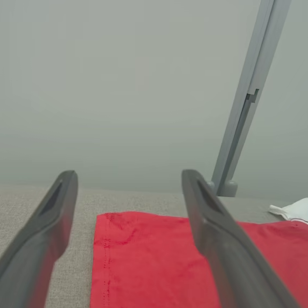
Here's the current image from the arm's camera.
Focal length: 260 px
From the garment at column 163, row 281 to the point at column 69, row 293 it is 88 millimeters.
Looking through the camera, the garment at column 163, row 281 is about 253 millimeters away.
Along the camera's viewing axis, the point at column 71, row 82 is 593 millimeters out.
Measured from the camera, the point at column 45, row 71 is 574 millimeters away.
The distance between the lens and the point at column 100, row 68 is 589 millimeters.
